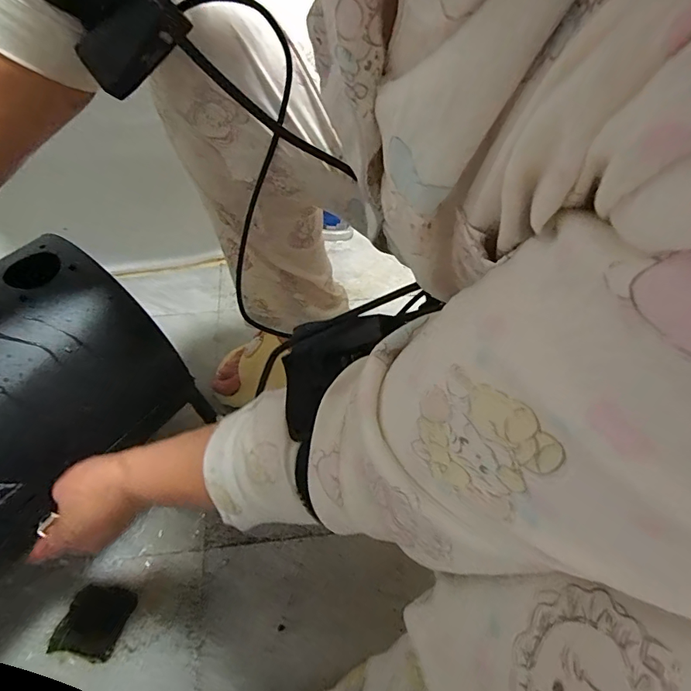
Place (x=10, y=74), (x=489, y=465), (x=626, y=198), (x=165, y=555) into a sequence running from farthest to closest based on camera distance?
(x=165, y=555) > (x=10, y=74) > (x=489, y=465) > (x=626, y=198)

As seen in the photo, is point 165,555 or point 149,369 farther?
point 165,555

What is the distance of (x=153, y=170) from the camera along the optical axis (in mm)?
800

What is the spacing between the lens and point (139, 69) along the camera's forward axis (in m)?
0.296

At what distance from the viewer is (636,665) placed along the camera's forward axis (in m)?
0.108

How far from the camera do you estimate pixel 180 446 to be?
13.75 inches

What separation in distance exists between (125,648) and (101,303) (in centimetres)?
38.4

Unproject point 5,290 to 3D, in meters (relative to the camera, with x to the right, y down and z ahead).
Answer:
(-0.306, -0.049, 0.410)

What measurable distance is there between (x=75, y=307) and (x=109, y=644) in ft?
1.242

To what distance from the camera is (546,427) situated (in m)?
0.105

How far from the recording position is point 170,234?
84.5cm

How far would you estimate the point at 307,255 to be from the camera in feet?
1.817

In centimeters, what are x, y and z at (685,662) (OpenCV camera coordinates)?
(7.8, 7.3, 10.5)

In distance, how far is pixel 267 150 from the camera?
1.279 feet

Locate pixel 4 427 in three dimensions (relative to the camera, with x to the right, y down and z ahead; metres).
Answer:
(-0.287, 0.069, 0.384)

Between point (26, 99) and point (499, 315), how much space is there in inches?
14.15

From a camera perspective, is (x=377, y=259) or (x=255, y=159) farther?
(x=377, y=259)

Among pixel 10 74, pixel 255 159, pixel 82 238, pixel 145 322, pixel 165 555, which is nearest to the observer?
pixel 10 74

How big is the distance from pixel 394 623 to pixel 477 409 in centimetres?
48.2

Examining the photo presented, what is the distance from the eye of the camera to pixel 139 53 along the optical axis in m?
0.289

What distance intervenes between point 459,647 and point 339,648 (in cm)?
43.3

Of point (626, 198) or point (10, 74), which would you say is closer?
point (626, 198)

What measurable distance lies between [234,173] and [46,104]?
14.2 centimetres
